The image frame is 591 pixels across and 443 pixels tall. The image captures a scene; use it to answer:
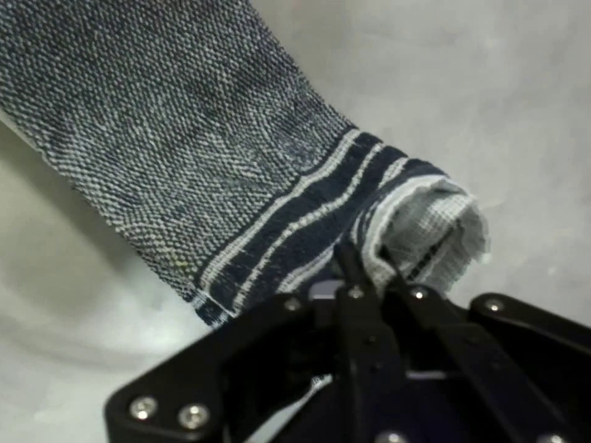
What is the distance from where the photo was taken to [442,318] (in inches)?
4.48

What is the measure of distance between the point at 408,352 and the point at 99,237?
211 mm

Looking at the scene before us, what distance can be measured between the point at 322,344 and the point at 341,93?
23.6 cm

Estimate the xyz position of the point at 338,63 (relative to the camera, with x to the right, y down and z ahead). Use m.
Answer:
(0.030, -0.112, 0.321)

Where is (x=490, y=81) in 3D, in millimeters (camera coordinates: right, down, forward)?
(155, -112, 365)

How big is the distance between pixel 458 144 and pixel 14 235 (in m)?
0.31

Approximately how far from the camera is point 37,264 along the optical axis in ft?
0.85

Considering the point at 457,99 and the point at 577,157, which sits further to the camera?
the point at 577,157

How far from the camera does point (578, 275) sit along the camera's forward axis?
1.329 feet

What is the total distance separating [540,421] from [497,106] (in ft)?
1.12

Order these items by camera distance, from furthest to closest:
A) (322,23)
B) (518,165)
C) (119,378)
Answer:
(518,165) → (322,23) → (119,378)

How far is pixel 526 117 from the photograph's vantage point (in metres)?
0.38

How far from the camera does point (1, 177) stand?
25.3cm

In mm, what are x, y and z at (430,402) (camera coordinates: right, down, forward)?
(26, 35, 89)

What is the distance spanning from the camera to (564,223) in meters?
0.40

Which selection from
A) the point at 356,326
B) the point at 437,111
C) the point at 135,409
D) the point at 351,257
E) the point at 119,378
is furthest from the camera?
the point at 437,111

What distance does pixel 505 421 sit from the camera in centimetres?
7.5

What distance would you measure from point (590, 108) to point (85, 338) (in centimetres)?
43.9

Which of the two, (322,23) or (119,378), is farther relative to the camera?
(322,23)

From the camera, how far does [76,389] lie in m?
0.27

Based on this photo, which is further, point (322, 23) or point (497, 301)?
point (322, 23)

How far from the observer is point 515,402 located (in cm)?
7.9

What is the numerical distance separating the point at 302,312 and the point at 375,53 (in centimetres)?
26.4
